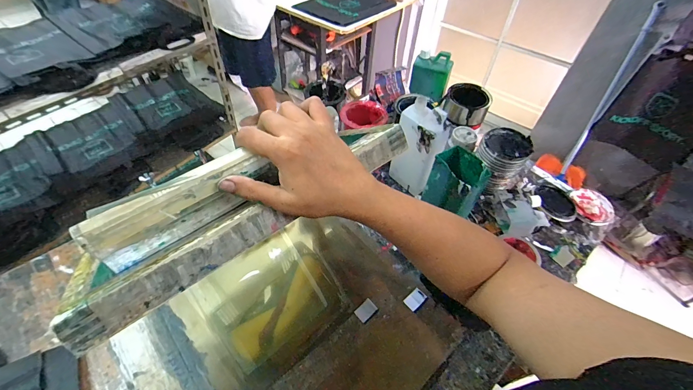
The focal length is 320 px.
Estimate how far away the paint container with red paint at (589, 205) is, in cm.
77.7
